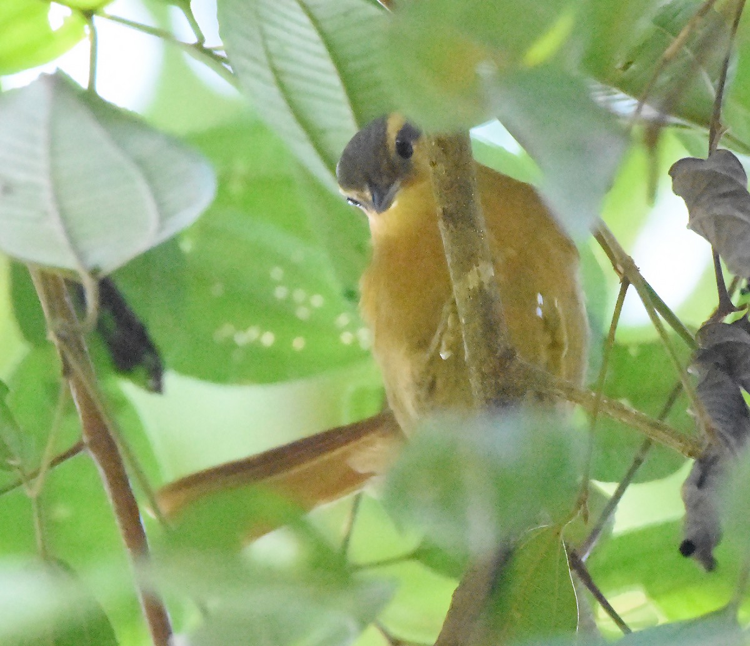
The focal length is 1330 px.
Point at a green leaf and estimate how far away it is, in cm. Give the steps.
Position in the image: (248, 276)
Edges: (230, 125), (262, 382)
Apparent span = √((262 − 230)² + (382 − 125)²) = 259 px
Physical span ≈ 8.3 cm
Depth = focal length × physical span / apparent span = 1330 × 8.3 / 259 = 42.6 cm
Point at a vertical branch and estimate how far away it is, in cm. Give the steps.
Position in the image: (473, 274)
Edges: (444, 135), (500, 403)
Apparent span = √((500 − 444)² + (403 − 135)²) = 274 px
Physical span ≈ 6.3 cm
Depth = focal length × physical span / apparent span = 1330 × 6.3 / 274 = 30.6 cm
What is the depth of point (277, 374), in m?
0.431
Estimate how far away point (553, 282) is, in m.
0.406
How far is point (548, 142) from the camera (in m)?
0.229
